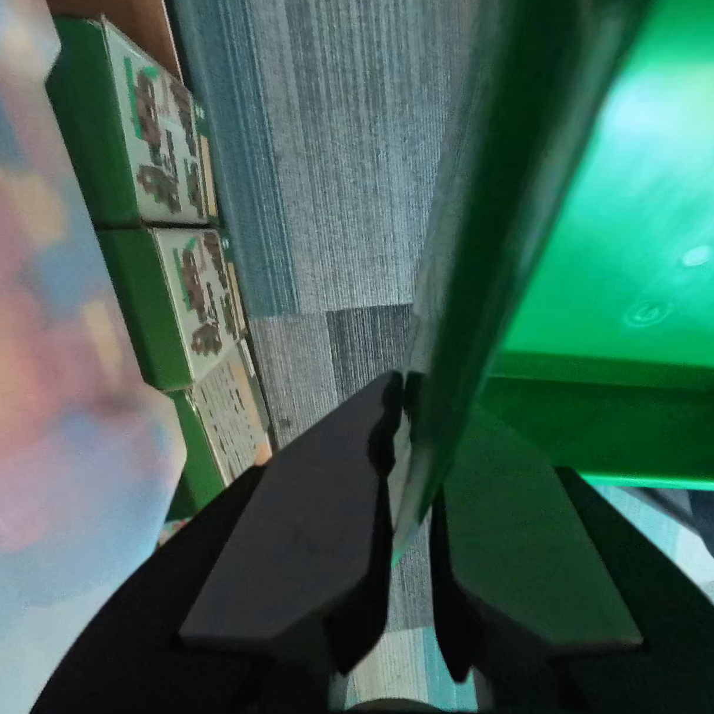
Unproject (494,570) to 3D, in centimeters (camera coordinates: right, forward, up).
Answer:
(2.2, 6.8, -3.4)

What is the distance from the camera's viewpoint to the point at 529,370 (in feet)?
0.653

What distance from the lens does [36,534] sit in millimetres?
192

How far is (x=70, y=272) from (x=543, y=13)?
0.286 metres

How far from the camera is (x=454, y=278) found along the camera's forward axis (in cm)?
7.2

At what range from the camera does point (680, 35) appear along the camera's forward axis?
0.113 metres

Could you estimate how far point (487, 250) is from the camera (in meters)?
0.061

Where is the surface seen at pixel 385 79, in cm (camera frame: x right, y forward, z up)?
(6.9, 96.5, 50.0)

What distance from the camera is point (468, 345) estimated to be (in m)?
0.069

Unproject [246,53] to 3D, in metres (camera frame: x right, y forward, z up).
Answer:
(-0.178, 0.954, 0.517)

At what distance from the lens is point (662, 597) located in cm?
6.0

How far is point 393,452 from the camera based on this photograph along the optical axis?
0.110 m

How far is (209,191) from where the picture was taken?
874mm
